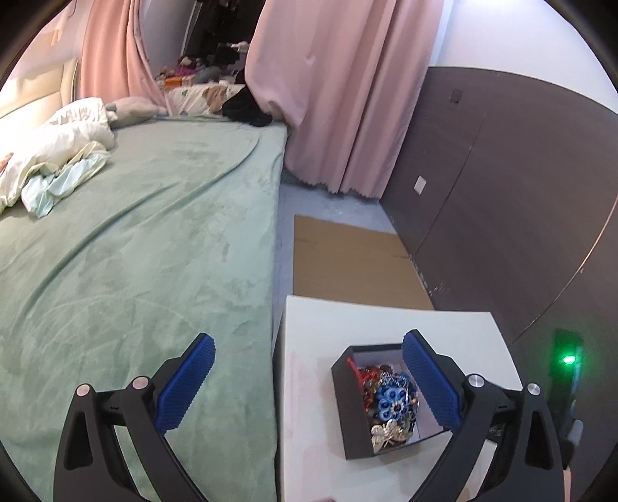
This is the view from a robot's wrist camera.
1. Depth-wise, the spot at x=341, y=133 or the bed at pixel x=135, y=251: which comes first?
Out of the spot at x=341, y=133 and the bed at pixel x=135, y=251, closest to the camera is the bed at pixel x=135, y=251.
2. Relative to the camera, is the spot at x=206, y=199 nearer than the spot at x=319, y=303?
No.
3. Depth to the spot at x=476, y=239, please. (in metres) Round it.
The distance from the camera to the spot at x=476, y=239 comes out to 0.82 m.
